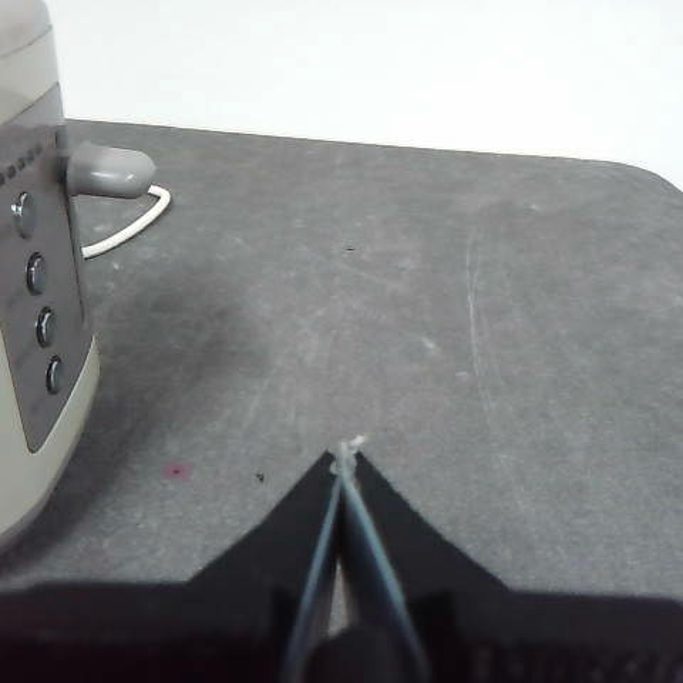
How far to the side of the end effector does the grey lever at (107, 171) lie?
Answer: 9.1 centimetres to the left
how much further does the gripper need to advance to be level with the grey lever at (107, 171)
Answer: 13.1 centimetres
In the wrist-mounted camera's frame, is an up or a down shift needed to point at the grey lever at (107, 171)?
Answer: up
